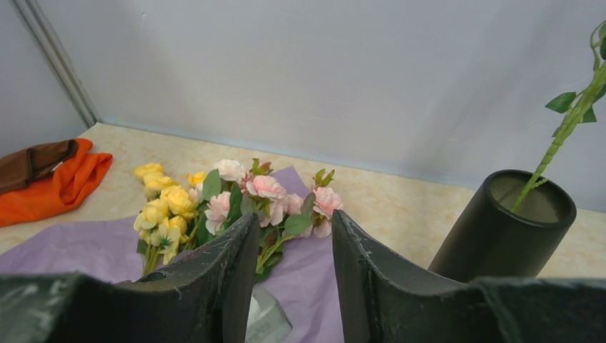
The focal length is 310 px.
**Question:** How far left or right should I steer the arm to line up with the vase at pixel (x=502, y=242)?
**Answer:** I'd say 177 mm right.

**Question:** Should the end effector go left or right so it's aligned with the thin green leafy flower stem at pixel (x=575, y=113)?
**Answer:** Right, no doubt.

